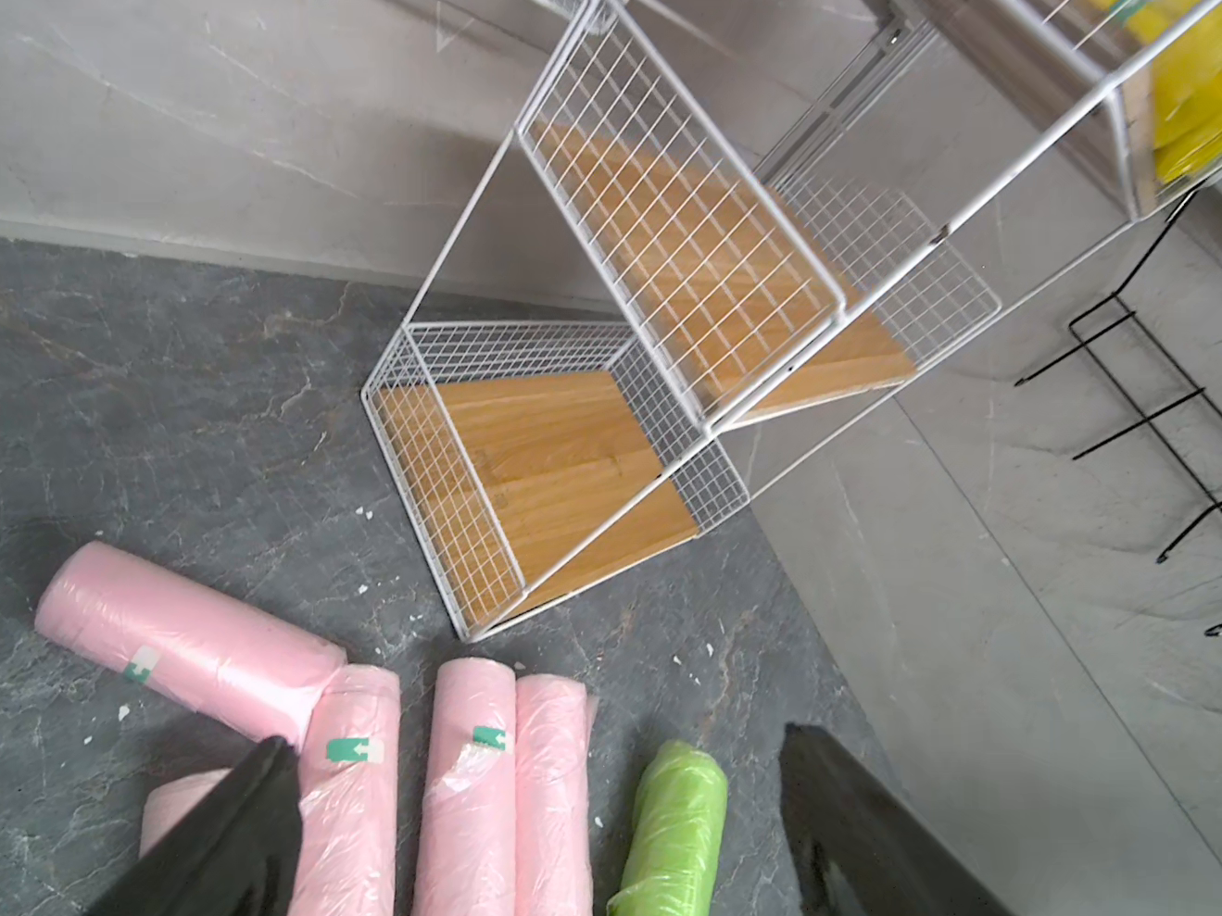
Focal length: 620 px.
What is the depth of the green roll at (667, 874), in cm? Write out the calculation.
Real size: about 5.4 cm
Opposite edges: (624, 867), (714, 882)
Apparent size = sqrt((714 - 624)^2 + (882 - 867)^2) = 91 px
Distance from the camera = focal length * real size / apparent size = 620 * 5.4 / 91 = 36.8 cm
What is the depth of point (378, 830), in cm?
29.0
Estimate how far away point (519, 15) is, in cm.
45.8
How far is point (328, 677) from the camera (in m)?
0.319
